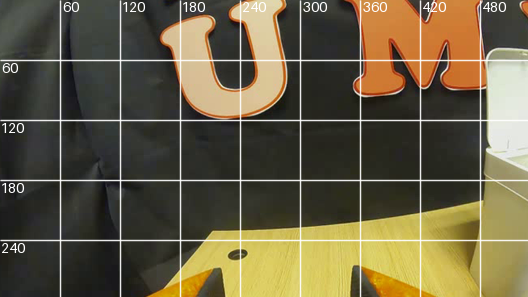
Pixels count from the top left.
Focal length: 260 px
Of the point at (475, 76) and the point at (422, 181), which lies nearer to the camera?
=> the point at (475, 76)
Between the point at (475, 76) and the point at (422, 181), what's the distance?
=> 33.8 cm
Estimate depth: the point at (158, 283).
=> 59.8 cm
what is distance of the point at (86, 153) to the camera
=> 53.0 cm
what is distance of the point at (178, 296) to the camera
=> 10.4 cm
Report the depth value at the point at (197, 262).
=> 57.1 cm
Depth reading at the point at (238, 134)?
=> 62.4 cm
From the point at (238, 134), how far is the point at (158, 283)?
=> 52.9 cm
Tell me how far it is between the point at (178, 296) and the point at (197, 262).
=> 53.8 cm
